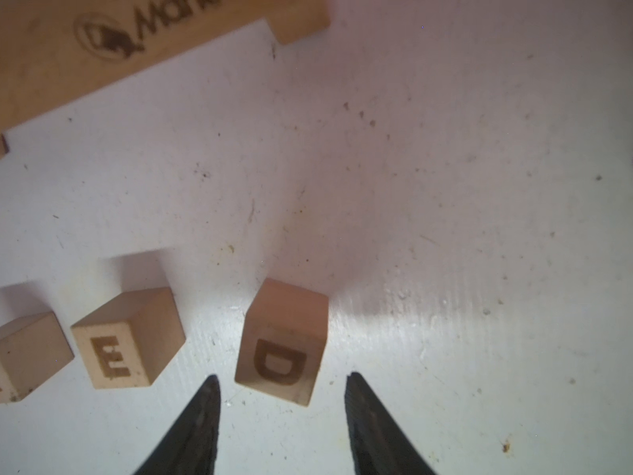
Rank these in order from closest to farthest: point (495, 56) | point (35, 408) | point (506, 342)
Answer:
point (495, 56) → point (506, 342) → point (35, 408)

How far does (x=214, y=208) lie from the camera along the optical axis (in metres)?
0.114

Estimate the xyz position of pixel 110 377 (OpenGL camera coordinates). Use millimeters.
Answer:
(-89, -56, -106)

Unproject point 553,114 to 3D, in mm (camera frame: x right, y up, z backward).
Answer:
(79, 38, -98)

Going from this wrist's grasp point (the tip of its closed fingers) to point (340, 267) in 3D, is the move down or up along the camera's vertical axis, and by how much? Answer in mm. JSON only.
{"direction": "up", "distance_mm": 38}

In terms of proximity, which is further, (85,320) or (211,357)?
(211,357)

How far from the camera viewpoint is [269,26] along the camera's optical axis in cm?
9.6

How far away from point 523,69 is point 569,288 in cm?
7.7

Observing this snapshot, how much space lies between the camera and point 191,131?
10.6 cm

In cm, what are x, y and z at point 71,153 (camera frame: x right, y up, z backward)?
(-11.4, 3.6, -11.2)

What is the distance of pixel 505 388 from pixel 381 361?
0.052 meters

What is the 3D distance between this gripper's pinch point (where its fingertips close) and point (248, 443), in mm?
83

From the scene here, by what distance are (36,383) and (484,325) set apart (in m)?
0.217

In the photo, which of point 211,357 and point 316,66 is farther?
point 211,357

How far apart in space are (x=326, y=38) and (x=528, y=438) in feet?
0.589

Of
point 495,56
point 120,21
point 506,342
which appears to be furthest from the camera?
point 506,342

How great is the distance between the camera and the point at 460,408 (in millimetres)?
130

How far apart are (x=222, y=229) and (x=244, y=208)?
1.4 cm

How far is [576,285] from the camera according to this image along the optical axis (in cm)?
11.2

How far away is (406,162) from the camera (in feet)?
0.344

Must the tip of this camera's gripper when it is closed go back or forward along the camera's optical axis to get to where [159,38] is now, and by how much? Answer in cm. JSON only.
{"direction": "back", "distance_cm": 4.0}

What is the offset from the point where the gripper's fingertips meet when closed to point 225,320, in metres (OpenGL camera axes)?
(-0.036, 0.012, -0.033)

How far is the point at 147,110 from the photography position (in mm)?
105

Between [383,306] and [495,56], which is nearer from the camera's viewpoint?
[495,56]

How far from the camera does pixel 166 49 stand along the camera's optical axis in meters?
0.057

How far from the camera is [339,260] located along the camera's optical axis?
0.381ft

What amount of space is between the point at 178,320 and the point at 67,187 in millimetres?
80
